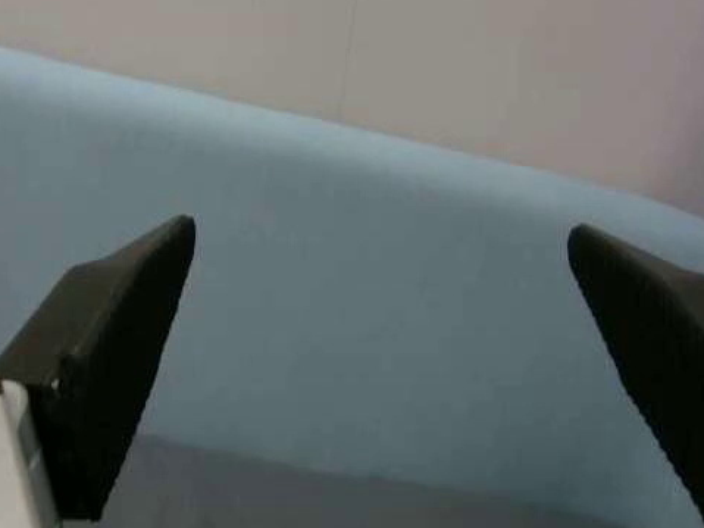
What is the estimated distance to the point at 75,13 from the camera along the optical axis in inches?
24.28

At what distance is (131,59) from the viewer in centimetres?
63.4

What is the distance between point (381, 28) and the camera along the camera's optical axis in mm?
660

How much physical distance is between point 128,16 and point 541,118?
59.3 cm

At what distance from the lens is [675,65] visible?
70.1 cm

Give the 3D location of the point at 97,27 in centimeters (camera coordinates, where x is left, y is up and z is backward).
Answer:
(34.2, 23.9, -62.3)

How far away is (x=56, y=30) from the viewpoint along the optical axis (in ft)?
2.03

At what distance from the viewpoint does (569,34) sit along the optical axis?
68.1 centimetres

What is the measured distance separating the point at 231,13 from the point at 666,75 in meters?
0.63

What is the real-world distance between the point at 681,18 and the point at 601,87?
130mm

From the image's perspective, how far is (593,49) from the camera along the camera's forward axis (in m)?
0.69

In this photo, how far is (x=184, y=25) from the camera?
632 mm

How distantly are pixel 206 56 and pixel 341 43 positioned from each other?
0.19 meters

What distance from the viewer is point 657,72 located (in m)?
0.70

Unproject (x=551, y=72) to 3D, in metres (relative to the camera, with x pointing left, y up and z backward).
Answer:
(-0.291, 0.209, -0.692)

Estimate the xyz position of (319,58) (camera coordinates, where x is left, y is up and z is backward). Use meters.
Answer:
(0.045, 0.215, -0.658)

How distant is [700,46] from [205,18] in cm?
71.2
